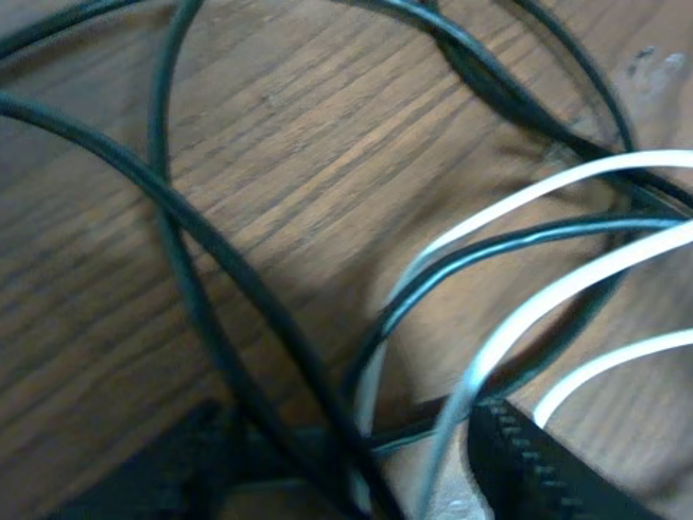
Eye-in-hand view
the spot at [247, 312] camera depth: 113 millimetres
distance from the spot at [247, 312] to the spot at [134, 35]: 82 millimetres
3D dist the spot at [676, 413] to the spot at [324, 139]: 126 millimetres
